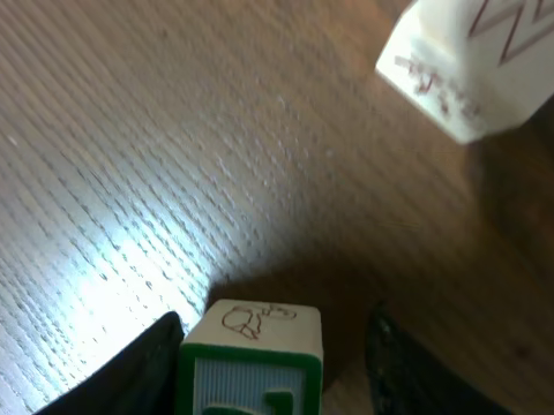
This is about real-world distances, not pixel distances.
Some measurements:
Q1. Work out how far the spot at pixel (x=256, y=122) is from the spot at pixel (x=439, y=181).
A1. About 5.2 cm, straight-line.

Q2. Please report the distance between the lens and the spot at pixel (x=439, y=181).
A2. About 10.1 cm from the camera.

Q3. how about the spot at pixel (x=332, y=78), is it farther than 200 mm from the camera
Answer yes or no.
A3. No

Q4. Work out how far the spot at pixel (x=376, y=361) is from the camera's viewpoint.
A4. Estimated at 8.6 cm.

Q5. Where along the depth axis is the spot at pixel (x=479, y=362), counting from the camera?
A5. About 10.2 cm.

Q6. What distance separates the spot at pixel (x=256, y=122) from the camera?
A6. 10.5 cm from the camera.

